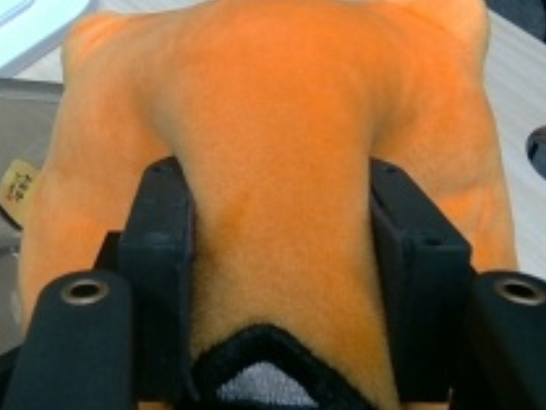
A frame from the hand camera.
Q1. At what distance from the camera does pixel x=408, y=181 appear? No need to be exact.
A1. 93 mm

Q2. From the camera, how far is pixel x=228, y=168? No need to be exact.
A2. 83 mm

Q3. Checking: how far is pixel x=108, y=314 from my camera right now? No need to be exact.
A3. 65 mm

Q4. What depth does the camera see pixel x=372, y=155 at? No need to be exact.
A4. 105 mm

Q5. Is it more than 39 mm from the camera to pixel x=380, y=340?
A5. yes

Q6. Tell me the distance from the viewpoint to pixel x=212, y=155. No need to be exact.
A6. 84 mm

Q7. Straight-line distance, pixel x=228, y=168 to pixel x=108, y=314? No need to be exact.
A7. 28 mm

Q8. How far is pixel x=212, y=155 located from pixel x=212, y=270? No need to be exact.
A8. 17 mm

